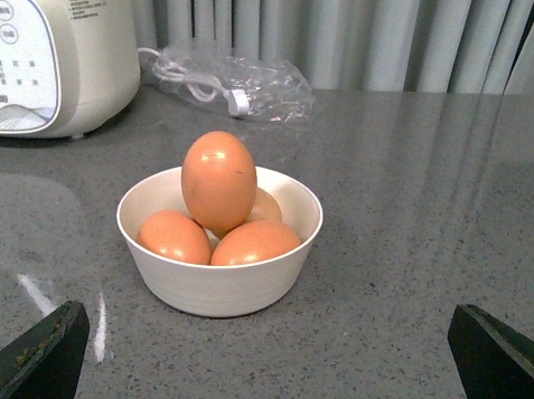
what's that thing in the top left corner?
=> it's a cream-coloured appliance with a control panel on its front, maybe a rice cooker.
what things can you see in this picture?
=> there's a bowl of brown eggs, a cream-coloured appliance, a bagged white cable, a grey curtain, and dark gripper tips on a speckled grey surface.
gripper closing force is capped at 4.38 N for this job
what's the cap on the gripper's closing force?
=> the closing force is capped at 4.38 N.
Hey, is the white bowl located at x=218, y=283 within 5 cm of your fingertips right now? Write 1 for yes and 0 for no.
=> 0
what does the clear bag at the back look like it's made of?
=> thin clear plastic
